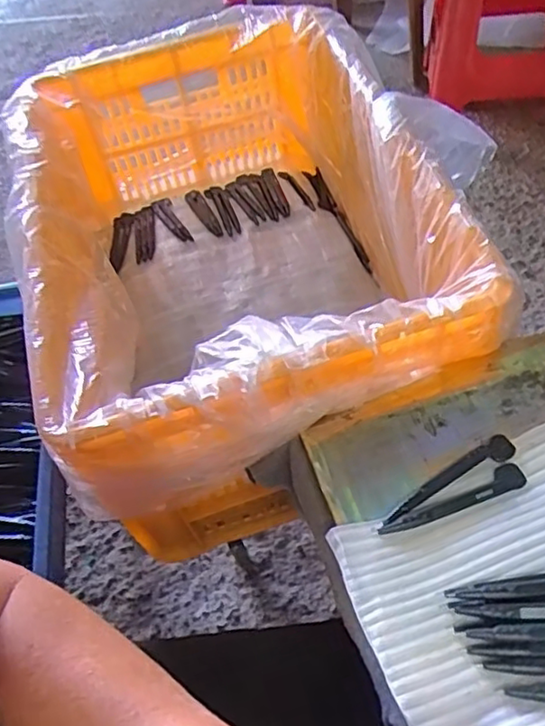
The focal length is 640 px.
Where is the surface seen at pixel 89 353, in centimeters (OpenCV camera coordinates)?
(-13.8, -0.7, 48.2)

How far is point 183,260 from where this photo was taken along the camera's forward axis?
748 mm

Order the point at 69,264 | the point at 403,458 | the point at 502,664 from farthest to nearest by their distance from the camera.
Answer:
the point at 69,264, the point at 403,458, the point at 502,664

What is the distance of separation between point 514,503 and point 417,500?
0.189ft

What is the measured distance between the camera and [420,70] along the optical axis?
56.41 inches

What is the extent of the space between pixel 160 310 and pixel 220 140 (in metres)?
0.235

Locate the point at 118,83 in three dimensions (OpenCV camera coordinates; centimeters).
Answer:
(-16.4, -29.8, 68.2)

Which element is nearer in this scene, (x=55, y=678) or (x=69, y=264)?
(x=55, y=678)

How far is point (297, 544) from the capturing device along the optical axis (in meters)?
0.941

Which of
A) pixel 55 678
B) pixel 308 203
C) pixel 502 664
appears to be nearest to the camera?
pixel 55 678

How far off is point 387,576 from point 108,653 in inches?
6.24

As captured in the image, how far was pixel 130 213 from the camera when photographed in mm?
803

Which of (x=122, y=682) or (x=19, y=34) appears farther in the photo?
(x=19, y=34)

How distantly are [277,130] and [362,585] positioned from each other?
58.0 centimetres

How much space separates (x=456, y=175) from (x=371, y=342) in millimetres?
421

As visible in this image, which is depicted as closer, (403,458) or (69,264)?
(403,458)

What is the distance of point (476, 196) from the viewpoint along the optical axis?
1.273 meters

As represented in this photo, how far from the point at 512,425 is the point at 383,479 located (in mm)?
92

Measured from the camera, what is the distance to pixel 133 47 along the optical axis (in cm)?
67.7

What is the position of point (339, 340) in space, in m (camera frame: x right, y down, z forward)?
(0.046, -0.015, 0.439)

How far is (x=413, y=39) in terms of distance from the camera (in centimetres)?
141.9

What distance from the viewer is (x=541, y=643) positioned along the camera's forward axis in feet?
1.096

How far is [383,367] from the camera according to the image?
1.519 ft
